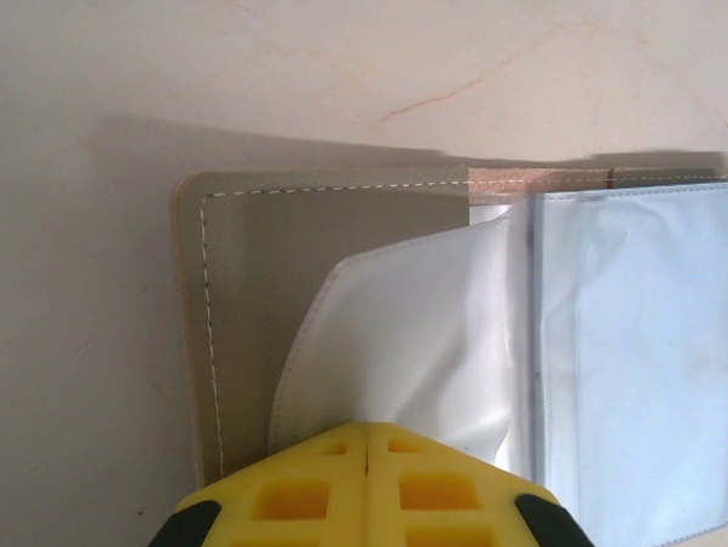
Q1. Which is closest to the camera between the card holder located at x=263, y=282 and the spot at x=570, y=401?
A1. The card holder located at x=263, y=282 is closer.

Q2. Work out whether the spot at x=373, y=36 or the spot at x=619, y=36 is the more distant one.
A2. The more distant is the spot at x=619, y=36.

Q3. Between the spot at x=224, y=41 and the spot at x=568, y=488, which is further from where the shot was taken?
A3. the spot at x=568, y=488

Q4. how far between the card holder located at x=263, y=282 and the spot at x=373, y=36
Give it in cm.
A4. roughly 5.1 cm

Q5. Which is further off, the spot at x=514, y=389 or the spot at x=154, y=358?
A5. The spot at x=514, y=389 sits farther back.

